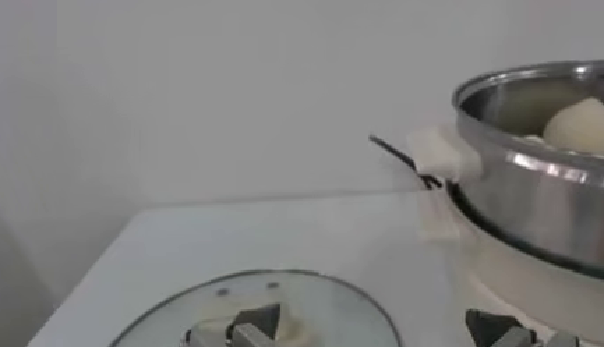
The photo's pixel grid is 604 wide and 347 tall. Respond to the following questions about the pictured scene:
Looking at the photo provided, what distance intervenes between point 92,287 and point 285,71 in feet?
1.175

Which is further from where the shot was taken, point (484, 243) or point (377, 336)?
point (377, 336)

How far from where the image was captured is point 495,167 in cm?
28.5

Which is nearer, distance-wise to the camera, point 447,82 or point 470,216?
point 470,216

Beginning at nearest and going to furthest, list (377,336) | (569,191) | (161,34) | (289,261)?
(569,191) → (377,336) → (289,261) → (161,34)

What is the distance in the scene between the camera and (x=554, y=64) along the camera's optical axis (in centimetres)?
42.9

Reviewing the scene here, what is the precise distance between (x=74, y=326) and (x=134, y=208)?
26.0 centimetres

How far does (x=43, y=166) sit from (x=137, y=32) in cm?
25.2

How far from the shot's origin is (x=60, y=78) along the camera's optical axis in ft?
2.166

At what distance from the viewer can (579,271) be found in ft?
0.818

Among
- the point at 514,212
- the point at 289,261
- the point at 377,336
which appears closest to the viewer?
the point at 514,212

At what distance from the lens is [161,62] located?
641 mm

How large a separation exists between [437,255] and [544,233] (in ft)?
0.891

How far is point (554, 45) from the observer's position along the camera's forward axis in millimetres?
584

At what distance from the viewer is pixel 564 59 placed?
23.22 inches

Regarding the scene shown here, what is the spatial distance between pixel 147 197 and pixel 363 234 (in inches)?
13.48

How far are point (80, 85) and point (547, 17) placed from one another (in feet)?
2.050

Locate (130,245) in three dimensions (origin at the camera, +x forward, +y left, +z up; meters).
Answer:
(0.633, 0.227, -0.098)

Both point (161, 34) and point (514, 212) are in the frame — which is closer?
point (514, 212)

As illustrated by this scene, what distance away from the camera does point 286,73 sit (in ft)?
2.071

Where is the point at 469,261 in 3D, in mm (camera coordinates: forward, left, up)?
(338, -129, -67)

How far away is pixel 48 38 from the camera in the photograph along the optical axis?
64.1cm

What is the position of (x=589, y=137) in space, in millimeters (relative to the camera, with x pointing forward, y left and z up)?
(374, -248, 32)
